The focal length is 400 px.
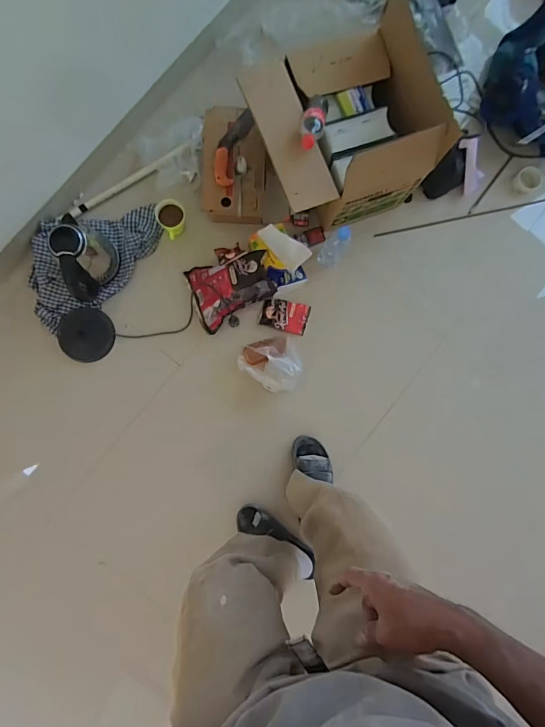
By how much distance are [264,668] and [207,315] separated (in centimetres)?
84.9

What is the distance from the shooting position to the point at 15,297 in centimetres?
114.4

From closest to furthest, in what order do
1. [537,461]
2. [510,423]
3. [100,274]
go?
[100,274] → [537,461] → [510,423]

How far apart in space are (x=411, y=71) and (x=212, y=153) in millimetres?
553

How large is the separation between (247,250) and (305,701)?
3.509 feet

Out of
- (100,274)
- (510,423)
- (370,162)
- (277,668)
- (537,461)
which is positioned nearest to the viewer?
(277,668)

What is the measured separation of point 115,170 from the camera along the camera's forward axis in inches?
47.47

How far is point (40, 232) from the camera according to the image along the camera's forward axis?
1.134 meters

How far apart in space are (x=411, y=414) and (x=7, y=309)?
1263 millimetres

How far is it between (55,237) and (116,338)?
1.067 feet

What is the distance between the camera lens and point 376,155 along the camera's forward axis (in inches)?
38.62

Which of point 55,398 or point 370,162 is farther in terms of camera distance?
point 55,398

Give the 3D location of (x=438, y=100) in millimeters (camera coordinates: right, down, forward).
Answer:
(396, -631, 966)

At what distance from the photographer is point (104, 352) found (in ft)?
3.926

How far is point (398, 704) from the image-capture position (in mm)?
374

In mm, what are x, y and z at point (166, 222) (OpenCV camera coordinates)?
(-300, -401, 1145)

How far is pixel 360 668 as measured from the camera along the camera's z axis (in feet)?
1.500

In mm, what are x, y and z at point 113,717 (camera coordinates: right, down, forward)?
(-485, 1082, 1234)

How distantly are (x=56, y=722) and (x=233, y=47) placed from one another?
2.116m

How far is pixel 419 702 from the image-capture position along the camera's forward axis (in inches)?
14.99

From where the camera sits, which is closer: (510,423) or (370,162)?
(370,162)

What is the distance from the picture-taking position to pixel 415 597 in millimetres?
445
